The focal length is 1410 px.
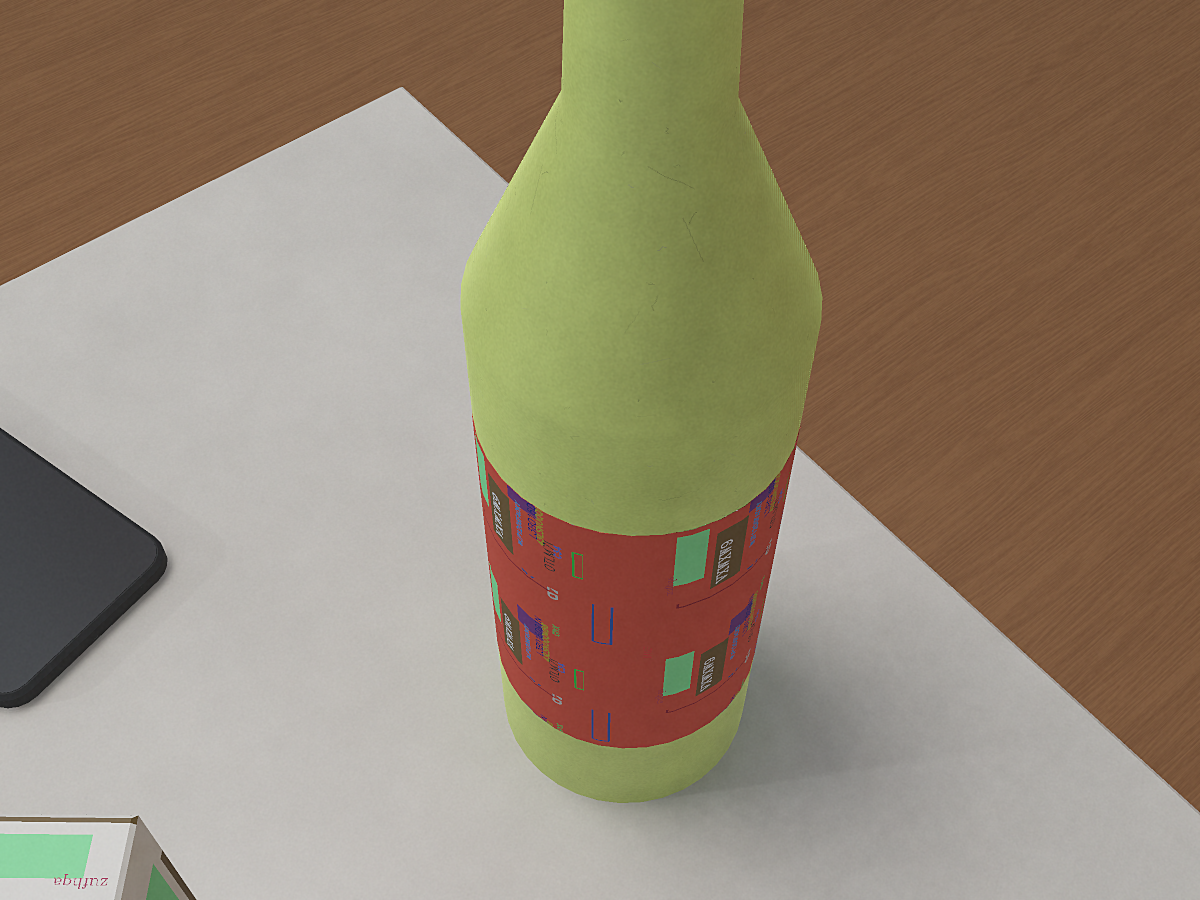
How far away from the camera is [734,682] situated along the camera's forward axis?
1.281 ft

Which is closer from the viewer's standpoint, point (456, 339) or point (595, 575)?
point (595, 575)

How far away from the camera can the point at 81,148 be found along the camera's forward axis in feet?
5.763

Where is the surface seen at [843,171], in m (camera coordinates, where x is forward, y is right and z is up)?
(1.740, 0.300, 0.344)

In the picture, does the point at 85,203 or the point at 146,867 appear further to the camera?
the point at 85,203

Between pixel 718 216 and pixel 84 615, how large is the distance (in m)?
0.288

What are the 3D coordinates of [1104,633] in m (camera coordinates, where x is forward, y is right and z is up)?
(1.365, 0.488, -0.178)

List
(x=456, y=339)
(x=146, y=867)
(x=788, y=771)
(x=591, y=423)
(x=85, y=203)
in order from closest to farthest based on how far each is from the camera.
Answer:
(x=146, y=867) < (x=591, y=423) < (x=788, y=771) < (x=456, y=339) < (x=85, y=203)

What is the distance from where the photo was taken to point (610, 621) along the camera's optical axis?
0.335m

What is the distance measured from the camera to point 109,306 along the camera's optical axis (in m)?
0.540

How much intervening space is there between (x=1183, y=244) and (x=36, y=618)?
1.528m

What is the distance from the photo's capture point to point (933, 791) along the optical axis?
42.8cm

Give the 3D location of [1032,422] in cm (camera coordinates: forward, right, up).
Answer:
(151.4, 46.4, 3.0)

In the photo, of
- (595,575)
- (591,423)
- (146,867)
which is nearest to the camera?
(146,867)

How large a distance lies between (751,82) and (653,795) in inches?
60.65

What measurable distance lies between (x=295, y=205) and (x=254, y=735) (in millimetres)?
232

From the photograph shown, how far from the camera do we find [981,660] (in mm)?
454

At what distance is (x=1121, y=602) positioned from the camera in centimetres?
138.5

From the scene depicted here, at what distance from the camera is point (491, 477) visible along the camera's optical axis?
31.9cm

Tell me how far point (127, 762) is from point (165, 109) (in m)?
1.524

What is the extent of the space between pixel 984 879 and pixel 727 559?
6.21 inches

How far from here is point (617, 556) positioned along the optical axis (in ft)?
1.019

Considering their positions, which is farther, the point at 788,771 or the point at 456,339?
the point at 456,339
